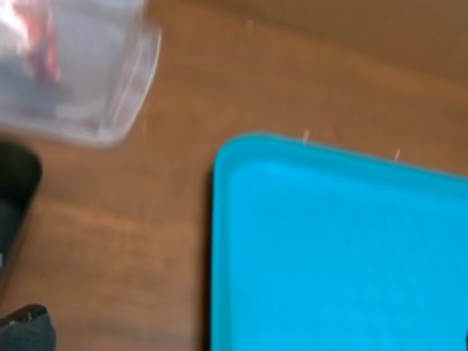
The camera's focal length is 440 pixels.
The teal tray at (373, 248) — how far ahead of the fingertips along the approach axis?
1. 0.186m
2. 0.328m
1. 0.186m
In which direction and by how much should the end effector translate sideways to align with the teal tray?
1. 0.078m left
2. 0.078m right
2. 0.078m right
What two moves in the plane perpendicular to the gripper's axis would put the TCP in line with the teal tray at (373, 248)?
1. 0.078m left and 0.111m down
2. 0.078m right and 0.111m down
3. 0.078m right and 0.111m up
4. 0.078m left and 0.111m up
2. 0.078m right and 0.111m down
